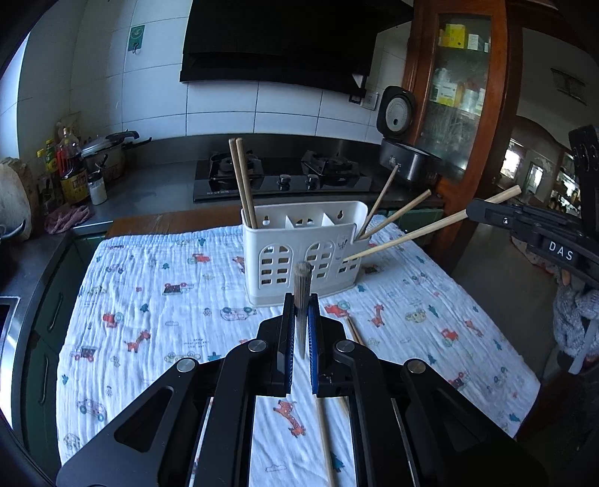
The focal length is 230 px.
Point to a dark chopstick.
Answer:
(301, 289)

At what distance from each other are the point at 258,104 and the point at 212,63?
0.309 m

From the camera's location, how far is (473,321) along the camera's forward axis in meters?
0.353

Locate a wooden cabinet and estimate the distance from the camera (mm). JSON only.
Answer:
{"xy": [461, 94], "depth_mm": 810}

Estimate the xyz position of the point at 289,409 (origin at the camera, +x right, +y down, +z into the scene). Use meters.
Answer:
(-0.015, 0.196, 0.219)

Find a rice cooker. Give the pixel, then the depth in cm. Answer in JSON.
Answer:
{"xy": [401, 150], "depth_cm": 95.2}

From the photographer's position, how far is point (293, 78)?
0.859 meters

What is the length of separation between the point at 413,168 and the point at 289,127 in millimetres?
636

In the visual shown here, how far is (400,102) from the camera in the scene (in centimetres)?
98.4

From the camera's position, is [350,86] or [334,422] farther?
[350,86]

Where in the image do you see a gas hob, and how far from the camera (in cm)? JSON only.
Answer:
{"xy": [281, 180], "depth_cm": 78.5}

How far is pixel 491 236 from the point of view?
1094 mm

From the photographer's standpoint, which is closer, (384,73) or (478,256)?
(384,73)

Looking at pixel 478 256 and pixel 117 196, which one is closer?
pixel 117 196

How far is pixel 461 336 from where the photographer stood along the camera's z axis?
320 mm

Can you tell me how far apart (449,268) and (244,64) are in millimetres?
1561

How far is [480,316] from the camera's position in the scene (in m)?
0.362

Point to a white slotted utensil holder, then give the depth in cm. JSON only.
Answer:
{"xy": [303, 249], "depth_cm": 30.3}

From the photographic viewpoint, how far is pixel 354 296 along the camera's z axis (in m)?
0.390

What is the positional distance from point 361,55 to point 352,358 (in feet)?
4.129

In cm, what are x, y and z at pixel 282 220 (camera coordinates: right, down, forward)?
(-2.9, -3.2, 33.8)

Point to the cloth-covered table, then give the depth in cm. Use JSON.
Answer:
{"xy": [150, 300], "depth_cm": 31.3}

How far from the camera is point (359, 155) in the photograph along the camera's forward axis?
1.264 metres
